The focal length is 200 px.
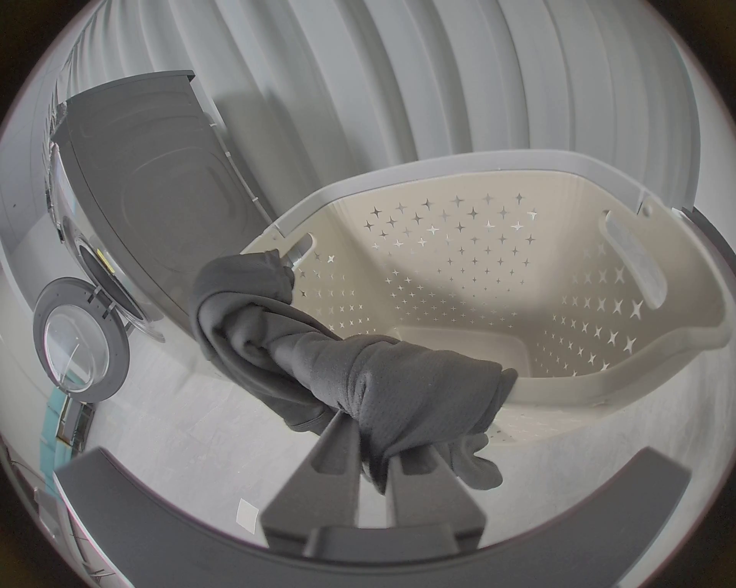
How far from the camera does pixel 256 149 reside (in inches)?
21.13

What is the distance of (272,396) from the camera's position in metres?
0.15

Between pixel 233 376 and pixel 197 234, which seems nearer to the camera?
pixel 233 376

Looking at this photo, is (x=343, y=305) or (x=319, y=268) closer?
(x=319, y=268)

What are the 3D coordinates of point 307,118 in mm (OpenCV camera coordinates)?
(-193, -544, 479)

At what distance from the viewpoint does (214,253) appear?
1.267 ft

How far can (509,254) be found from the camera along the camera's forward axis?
253 millimetres

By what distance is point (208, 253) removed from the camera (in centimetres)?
37.2

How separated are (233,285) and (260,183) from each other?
2.183ft

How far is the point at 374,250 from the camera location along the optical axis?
35.9cm

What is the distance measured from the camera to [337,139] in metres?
0.56

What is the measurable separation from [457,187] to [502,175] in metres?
0.06

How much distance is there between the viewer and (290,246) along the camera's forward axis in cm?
25.9

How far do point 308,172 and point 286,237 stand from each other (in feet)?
1.64

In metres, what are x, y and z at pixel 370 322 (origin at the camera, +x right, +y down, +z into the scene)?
(0.001, 0.066, 0.431)

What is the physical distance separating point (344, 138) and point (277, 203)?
13.15 inches

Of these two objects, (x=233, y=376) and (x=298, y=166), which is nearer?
(x=233, y=376)

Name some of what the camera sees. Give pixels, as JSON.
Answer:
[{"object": "dark garment", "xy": [368, 376]}]
